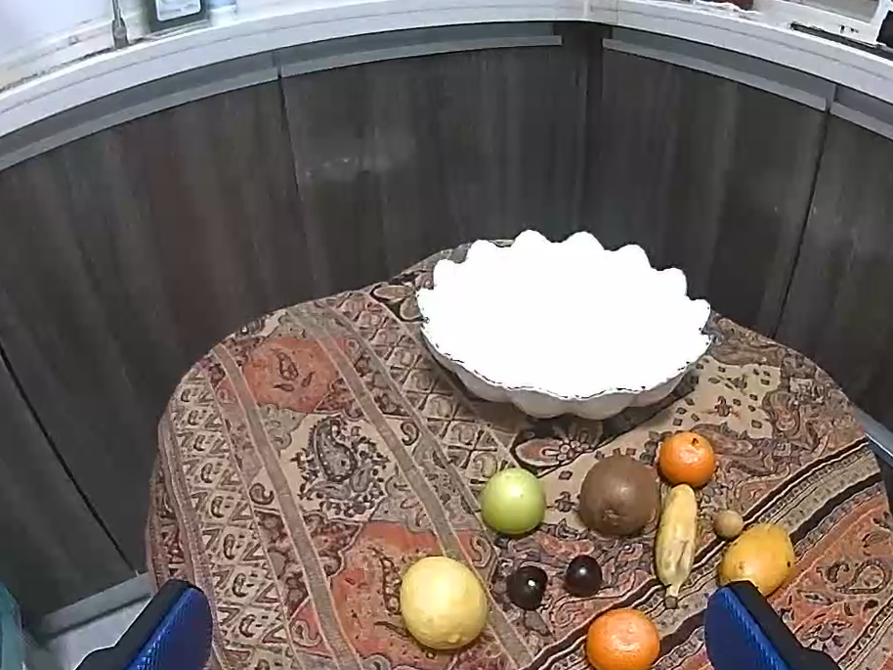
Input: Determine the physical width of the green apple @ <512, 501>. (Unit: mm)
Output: 47mm
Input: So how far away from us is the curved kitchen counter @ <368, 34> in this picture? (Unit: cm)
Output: 58.5cm
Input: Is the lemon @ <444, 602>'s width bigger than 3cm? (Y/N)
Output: Y
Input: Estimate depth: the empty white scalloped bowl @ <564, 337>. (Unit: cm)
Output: 61.9cm
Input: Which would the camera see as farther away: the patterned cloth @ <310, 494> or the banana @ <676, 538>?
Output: the patterned cloth
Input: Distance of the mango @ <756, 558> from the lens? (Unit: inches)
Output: 14.8in
